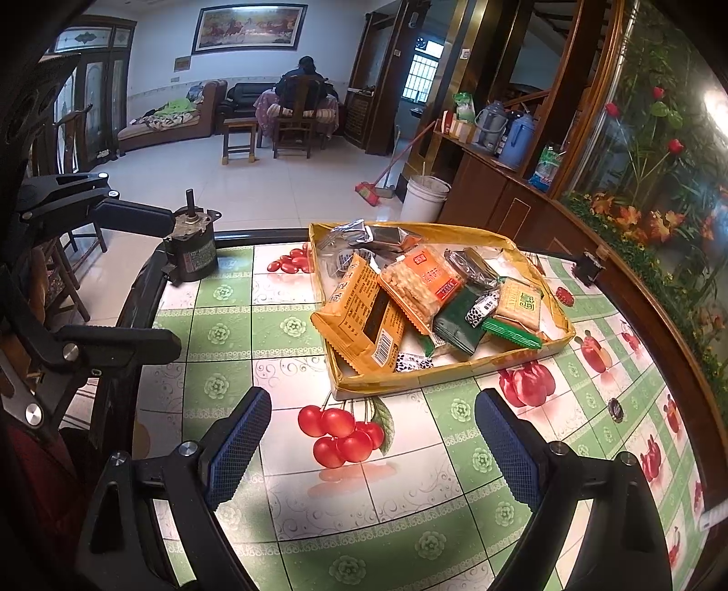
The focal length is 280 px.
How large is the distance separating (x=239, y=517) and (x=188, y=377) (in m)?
0.11

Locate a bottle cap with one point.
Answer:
(616,410)

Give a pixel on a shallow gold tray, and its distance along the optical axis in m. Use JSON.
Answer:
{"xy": [456, 373], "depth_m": 0.221}

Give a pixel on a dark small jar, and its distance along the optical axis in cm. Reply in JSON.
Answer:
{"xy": [588, 266], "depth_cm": 45.6}

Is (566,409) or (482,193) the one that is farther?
(482,193)

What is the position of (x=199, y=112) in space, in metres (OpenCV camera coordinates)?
(-2.538, -2.960, 2.721)

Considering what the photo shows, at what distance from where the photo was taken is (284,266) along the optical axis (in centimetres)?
29.4

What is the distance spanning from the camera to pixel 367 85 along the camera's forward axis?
335.3 cm

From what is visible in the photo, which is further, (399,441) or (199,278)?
(199,278)

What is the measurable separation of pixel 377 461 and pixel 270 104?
334.1cm

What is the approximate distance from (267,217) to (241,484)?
1.85 meters

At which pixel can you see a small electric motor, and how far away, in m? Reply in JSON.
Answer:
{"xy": [191, 244], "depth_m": 0.220}

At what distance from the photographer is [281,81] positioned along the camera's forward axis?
2.07 m

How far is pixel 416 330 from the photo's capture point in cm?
26.6

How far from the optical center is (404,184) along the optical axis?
223.9 cm

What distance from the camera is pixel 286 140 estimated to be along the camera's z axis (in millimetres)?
2683

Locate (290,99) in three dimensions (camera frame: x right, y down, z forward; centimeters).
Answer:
(-84.4, -222.2, 220.2)

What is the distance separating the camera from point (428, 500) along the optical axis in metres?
0.16

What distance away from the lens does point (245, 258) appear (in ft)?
0.95

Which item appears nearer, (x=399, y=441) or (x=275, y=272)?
(x=399, y=441)

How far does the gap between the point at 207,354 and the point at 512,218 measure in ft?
4.98

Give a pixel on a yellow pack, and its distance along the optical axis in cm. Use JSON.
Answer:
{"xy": [359, 327], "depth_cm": 19.8}
